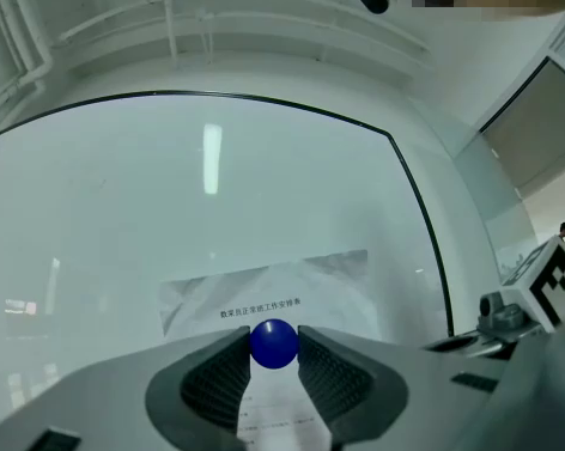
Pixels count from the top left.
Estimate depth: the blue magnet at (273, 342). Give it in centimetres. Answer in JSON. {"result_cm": 9.7}
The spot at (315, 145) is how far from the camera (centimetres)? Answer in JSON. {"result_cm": 30.8}
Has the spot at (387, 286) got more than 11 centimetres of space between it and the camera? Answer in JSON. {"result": true}
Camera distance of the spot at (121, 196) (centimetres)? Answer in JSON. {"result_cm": 18.0}
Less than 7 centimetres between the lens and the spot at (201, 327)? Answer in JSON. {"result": false}
